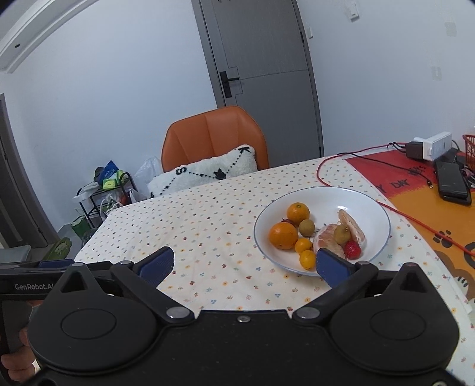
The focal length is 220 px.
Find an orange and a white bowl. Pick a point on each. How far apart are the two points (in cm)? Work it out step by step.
Orange: at (282, 235), depth ~ 30.6 cm
White bowl: at (324, 201), depth ~ 38.0 cm
Gap in the image plane ~ 10.0 cm
Depth gap = 38.0 - 30.6 = 7.4 cm
Distance = sqrt(gap in the image plane**2 + depth gap**2) = sqrt(10.0**2 + 7.4**2) = 12.4 cm
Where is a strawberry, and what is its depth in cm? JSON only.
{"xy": [352, 249], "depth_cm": 26.4}
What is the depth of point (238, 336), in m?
0.048
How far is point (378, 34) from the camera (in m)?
0.695
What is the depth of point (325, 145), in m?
1.906
